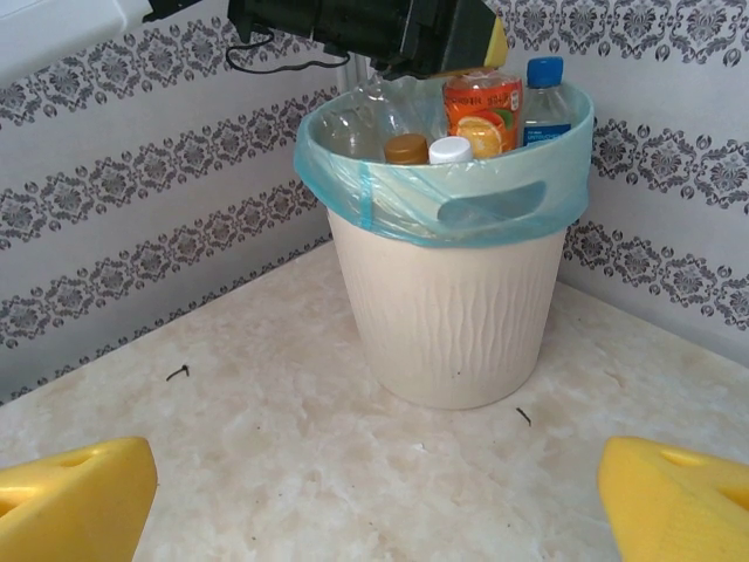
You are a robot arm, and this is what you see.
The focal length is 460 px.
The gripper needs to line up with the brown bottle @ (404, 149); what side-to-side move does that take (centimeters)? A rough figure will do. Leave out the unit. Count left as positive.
-3

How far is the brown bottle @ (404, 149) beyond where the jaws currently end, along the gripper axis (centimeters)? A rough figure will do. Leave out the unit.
36

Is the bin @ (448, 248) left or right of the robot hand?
right

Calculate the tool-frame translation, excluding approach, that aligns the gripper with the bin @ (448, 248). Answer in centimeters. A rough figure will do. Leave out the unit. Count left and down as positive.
[-6, 6]

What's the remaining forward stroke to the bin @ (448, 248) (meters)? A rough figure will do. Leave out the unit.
0.27

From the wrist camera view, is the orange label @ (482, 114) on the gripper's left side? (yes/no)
No.

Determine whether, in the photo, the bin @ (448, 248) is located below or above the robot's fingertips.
Above.

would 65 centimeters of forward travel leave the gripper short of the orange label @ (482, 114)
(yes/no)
No.

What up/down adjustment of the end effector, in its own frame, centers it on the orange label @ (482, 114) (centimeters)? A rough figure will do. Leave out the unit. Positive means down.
-3

